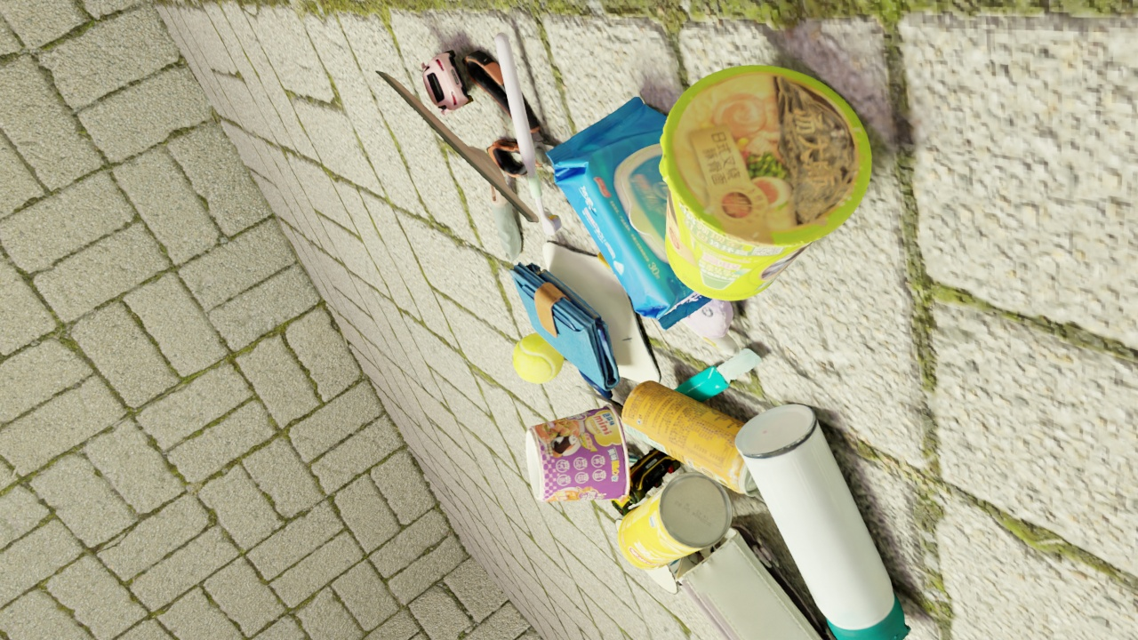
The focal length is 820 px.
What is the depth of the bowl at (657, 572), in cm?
102.9
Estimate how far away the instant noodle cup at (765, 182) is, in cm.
48.9
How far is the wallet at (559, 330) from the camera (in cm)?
83.8
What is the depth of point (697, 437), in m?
0.73
